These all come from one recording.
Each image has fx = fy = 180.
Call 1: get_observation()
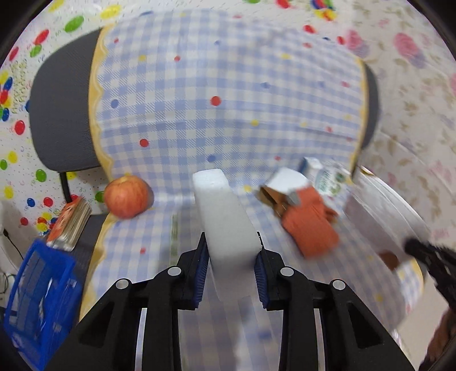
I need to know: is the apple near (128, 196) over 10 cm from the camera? Yes.
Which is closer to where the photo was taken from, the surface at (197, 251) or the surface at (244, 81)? The surface at (197, 251).
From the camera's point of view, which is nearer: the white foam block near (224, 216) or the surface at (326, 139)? The white foam block near (224, 216).
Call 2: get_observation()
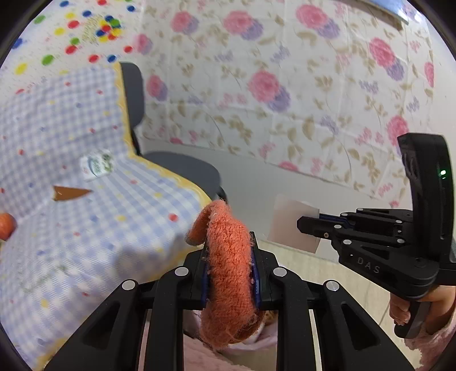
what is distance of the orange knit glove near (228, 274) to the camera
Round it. ~8 cm.
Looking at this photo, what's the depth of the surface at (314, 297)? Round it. ~6 cm.
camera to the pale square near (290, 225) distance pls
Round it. ~18 cm.
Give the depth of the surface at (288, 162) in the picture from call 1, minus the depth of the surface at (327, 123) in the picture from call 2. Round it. -13 cm.
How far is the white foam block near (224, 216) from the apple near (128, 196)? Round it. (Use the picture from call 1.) ~20 cm.
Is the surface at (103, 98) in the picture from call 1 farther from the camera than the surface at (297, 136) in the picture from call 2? No.
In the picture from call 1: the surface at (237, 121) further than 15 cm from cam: Yes.
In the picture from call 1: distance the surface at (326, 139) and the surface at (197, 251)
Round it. ~36 cm.
